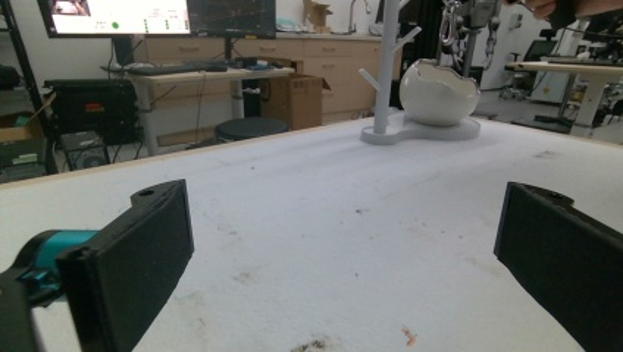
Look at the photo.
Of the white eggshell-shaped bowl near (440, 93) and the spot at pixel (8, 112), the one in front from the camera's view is the white eggshell-shaped bowl near (440, 93).
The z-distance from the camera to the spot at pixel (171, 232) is 3 inches.
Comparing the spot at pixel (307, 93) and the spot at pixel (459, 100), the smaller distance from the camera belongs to the spot at pixel (459, 100).
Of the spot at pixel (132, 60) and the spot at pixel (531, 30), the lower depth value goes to the spot at pixel (132, 60).
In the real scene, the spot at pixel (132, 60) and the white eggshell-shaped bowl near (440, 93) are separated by 62 inches, point to point.
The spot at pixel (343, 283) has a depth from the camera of 8 inches.
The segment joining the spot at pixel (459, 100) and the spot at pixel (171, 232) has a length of 21 inches.
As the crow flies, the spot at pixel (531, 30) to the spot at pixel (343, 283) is 210 inches.
